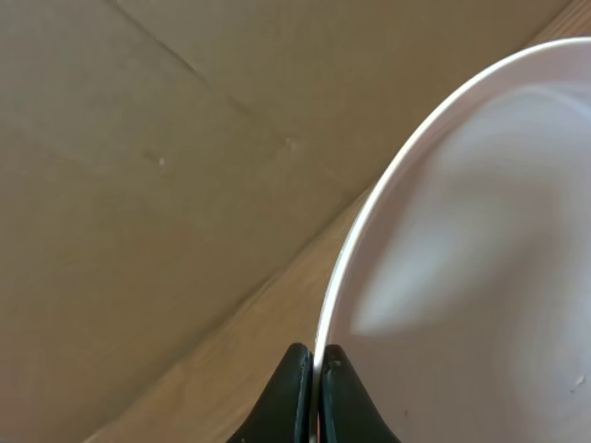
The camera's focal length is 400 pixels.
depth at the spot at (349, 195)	52.6 cm
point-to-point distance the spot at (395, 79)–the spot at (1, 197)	44.1 cm
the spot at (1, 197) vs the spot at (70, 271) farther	the spot at (70, 271)
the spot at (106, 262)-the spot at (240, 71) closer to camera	the spot at (240, 71)
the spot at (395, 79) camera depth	44.0 cm
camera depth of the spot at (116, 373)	66.3 cm
